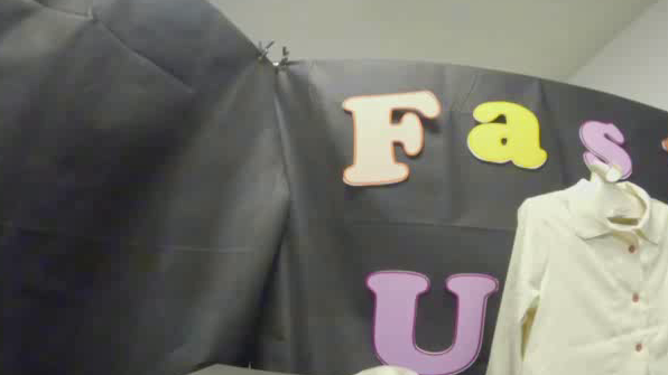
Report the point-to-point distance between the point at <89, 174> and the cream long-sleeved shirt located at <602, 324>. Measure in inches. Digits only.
33.8
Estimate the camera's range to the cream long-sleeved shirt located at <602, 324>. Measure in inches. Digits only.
17.0
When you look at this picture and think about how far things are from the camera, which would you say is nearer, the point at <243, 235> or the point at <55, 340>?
point at <55, 340>
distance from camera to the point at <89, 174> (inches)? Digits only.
19.1
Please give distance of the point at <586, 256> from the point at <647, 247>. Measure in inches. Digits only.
6.2
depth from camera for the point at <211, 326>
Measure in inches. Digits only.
24.4
